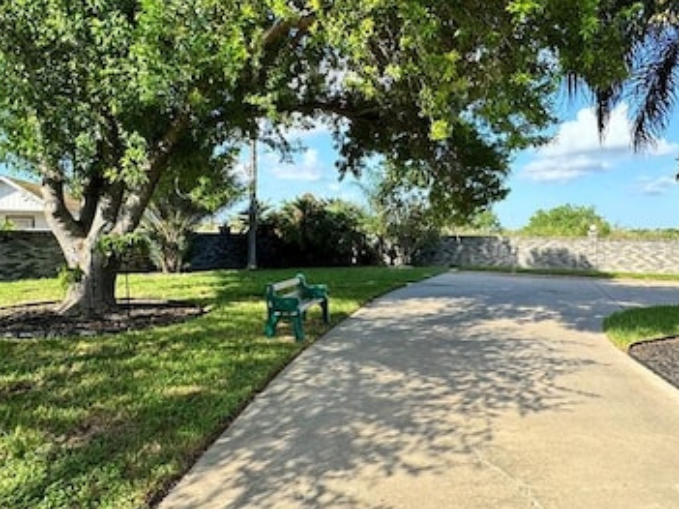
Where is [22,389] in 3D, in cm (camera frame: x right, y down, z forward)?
(-282, 119, 536)

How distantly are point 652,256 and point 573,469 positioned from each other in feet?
68.9

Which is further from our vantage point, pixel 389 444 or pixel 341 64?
pixel 341 64

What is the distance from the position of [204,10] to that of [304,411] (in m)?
3.71

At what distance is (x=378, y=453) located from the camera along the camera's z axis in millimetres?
4030

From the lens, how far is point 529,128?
7594mm

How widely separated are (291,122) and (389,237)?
14.9 metres

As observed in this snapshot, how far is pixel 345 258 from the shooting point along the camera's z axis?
78.2 ft

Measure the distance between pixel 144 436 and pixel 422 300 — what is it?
28.7 ft

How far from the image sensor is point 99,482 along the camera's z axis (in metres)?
3.53

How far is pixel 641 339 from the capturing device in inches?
303

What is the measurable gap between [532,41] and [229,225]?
1867 centimetres

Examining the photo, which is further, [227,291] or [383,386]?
[227,291]

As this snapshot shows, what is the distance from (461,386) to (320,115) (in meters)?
6.45

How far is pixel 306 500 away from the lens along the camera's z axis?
338 cm

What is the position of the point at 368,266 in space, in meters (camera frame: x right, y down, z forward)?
(1.31, 0.45, 24.21)

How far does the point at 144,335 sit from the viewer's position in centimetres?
787

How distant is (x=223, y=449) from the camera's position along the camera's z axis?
4170 millimetres

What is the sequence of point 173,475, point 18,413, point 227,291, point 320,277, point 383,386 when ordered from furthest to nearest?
point 320,277, point 227,291, point 383,386, point 18,413, point 173,475

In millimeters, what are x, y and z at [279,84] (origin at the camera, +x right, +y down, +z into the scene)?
(-820, -2398, 7836)

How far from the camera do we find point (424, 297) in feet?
43.1

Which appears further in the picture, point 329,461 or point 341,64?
point 341,64

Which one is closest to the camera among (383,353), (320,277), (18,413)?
(18,413)
